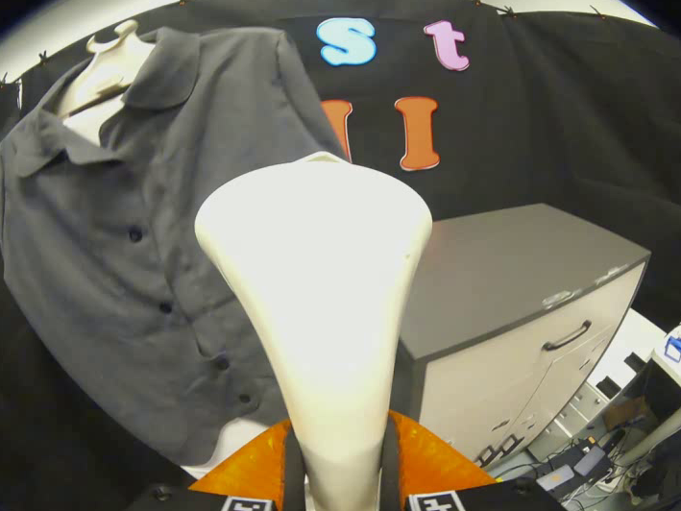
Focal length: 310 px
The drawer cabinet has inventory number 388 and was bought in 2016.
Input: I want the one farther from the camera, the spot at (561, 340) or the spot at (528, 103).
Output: The spot at (528, 103)
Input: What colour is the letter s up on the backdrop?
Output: light blue
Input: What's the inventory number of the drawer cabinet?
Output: 388
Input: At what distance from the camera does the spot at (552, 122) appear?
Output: 92.6 cm
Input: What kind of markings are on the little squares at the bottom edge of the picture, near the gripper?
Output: black and white blocky marker patterns
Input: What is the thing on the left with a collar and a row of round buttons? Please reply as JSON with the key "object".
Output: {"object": "shirt"}
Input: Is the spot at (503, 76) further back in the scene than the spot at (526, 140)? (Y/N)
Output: N
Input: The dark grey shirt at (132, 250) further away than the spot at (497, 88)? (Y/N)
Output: N
